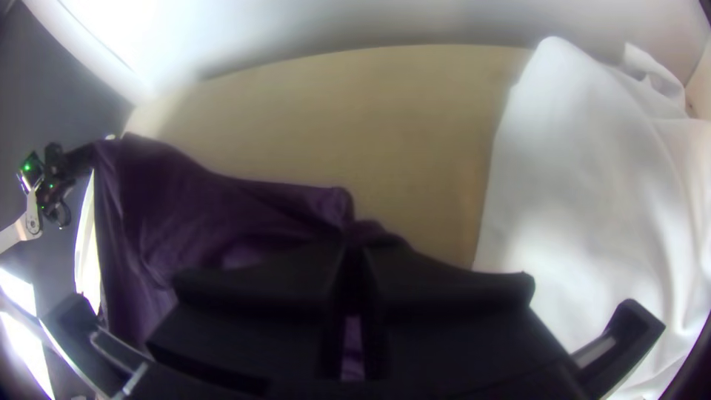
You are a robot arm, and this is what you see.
Q: How far back from the lens is point x=387, y=95? In cm, please.
A: 20.6 centimeters
Q: Give me the range from the camera to point x=453, y=175. In cm, please.
A: 16.1 centimeters
Q: Compared with point x=389, y=106, is point x=408, y=183 farther from the camera?
A: no
Q: What's the z-distance of point x=478, y=151 from the camera? In cm, please.
A: 16.1 centimeters
Q: Which of these two is further from the camera: point x=504, y=24, point x=475, y=52?
A: point x=504, y=24
Q: How far is point x=475, y=52 from point x=453, y=175? In cm, please.
A: 12.3 centimeters
Q: Next, the distance between point x=387, y=95 and point x=478, y=151. In cm, please.
A: 8.8 centimeters
Q: If I drew a straight line from point x=408, y=183 to point x=504, y=24, how long would it be? In cm, please.
A: 36.5 centimeters
